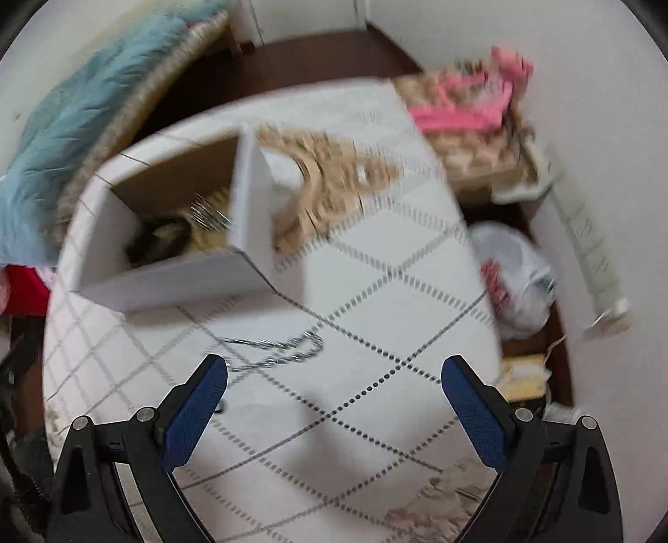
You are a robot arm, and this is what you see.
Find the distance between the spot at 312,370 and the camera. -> The depth is 0.177 metres.
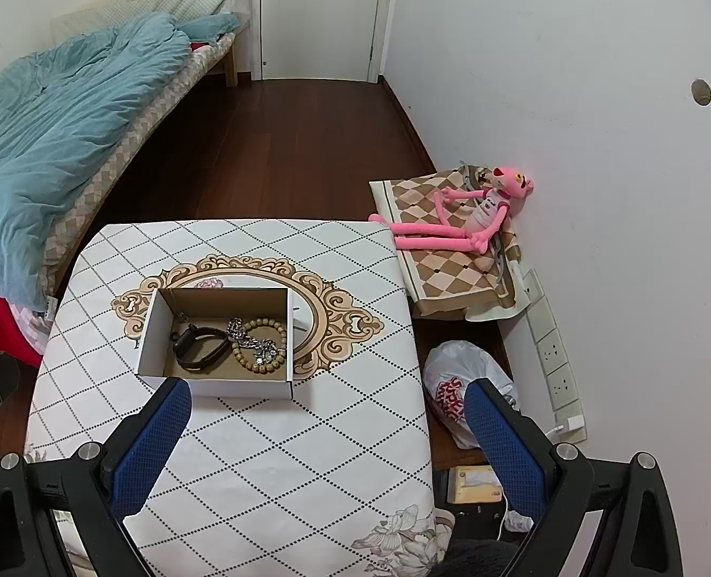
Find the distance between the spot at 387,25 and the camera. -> The depth is 1.737 metres.
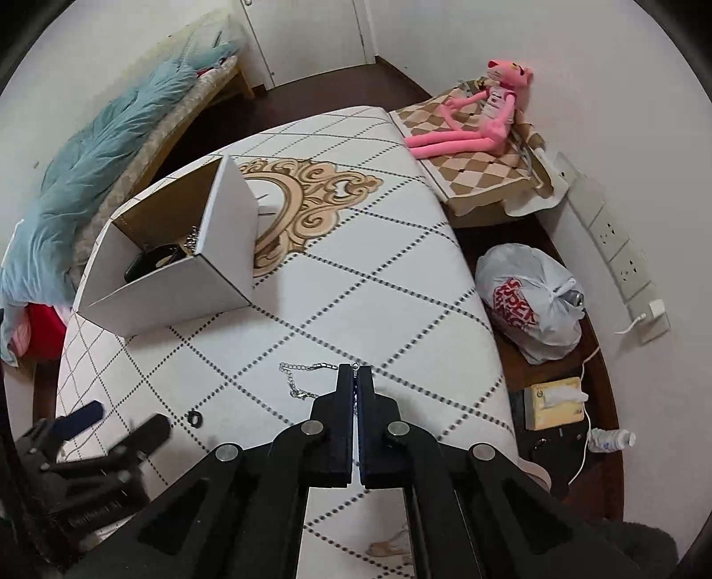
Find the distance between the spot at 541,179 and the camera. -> The depth is 0.484 metres.
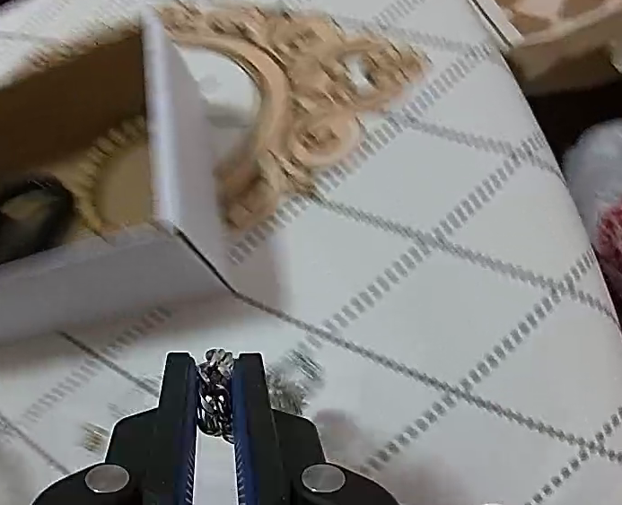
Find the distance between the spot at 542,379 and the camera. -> The depth is 0.210 metres.
